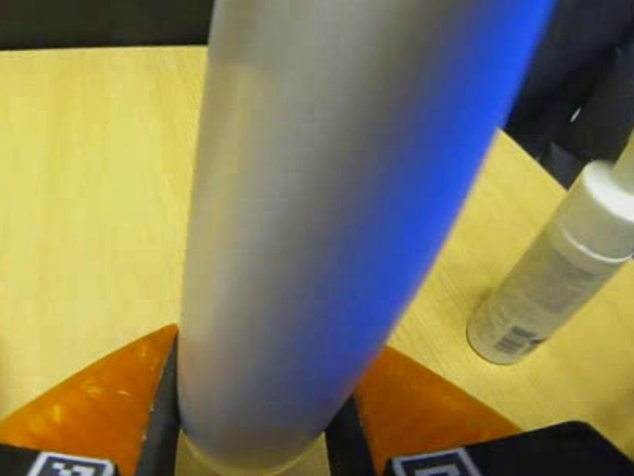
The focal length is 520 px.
Depth-wise, of the white pump bottle at pixel (588, 229) and the wooden table at pixel (42, 203), the nearer is the white pump bottle.
The depth of the tall white tube at pixel (376, 76) is 5.2 cm.
Looking through the camera, pixel (268, 162) is about 6.5 cm away.
